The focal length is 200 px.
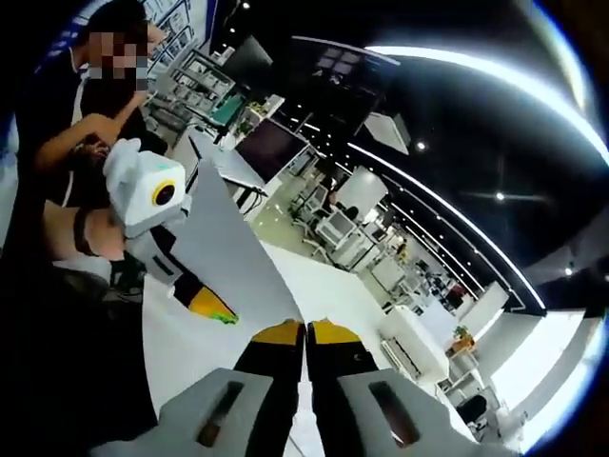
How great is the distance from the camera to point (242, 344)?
0.324 m

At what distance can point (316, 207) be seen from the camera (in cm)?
380.6

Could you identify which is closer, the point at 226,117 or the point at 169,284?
the point at 169,284

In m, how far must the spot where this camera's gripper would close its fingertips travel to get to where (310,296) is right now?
0.560

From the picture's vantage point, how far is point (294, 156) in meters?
0.706

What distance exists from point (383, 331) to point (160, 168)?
0.963 m

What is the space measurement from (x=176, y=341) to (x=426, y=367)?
2.940ft

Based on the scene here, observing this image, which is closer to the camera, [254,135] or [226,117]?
[254,135]

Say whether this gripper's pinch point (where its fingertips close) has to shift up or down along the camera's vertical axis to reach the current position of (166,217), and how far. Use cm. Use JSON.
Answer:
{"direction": "up", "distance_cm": 6.8}

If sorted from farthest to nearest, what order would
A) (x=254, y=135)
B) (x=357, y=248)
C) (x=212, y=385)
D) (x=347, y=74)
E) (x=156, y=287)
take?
(x=357, y=248), (x=254, y=135), (x=347, y=74), (x=156, y=287), (x=212, y=385)

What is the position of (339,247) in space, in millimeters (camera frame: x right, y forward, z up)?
(583, 3376, -287)

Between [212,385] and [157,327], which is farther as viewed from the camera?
[157,327]

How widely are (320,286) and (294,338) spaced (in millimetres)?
724

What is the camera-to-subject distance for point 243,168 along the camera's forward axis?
75.1 cm

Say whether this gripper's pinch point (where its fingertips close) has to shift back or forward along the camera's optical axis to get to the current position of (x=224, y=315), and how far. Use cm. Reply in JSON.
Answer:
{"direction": "forward", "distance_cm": 2.5}

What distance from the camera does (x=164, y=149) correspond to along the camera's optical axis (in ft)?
3.471

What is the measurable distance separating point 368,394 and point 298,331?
0.049m

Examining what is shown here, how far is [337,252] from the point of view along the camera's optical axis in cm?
379.0

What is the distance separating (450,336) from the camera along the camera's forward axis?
737mm

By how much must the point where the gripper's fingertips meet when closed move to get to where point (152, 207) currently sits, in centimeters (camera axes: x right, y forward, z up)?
(-14.4, 0.9, 7.6)

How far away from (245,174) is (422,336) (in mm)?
979

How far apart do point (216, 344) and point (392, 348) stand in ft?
2.398

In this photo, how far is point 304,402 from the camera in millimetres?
283

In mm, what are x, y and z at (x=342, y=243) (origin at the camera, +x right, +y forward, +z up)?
(631, 3365, -221)

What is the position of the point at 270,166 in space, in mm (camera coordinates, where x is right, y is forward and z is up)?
(-133, 740, 248)

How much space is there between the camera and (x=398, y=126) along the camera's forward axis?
2601 millimetres

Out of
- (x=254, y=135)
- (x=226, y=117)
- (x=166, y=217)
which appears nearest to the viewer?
(x=166, y=217)
